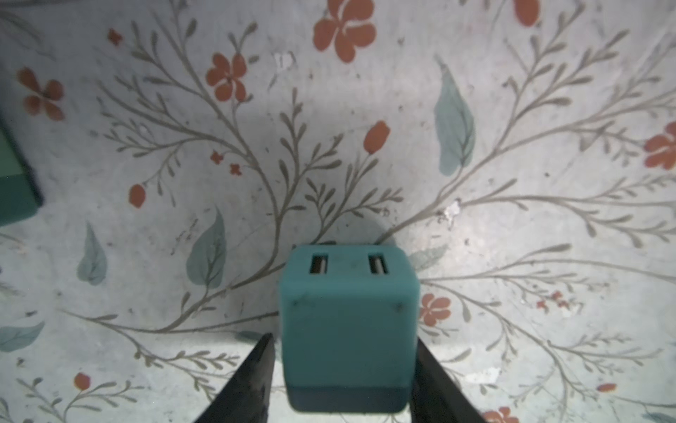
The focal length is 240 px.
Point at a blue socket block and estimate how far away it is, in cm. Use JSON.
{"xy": [350, 300], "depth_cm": 6.4}
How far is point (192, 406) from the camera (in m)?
0.117
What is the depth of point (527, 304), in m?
0.093
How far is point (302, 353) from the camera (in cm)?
6.8
